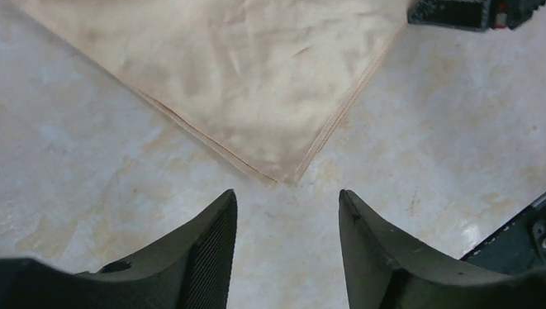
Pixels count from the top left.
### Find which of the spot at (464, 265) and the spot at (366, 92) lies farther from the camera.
the spot at (366, 92)

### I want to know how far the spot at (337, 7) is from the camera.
approximately 322 millimetres

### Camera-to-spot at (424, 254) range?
approximately 80 millimetres

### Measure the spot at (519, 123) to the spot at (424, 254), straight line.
approximately 422 millimetres

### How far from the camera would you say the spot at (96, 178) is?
approximately 277 millimetres

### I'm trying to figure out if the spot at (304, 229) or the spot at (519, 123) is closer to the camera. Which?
the spot at (304, 229)

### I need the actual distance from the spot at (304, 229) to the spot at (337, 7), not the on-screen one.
approximately 207 millimetres

